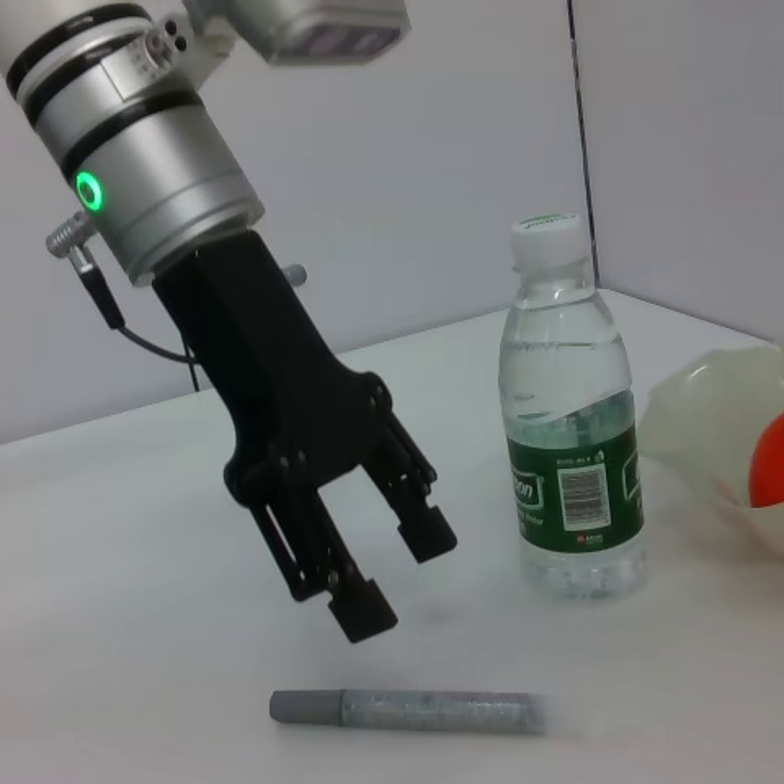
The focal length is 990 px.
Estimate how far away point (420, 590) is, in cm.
50.3
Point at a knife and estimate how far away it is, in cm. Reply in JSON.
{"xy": [405, 711], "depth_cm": 40.0}
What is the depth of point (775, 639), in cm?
41.9
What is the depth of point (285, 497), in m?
0.355
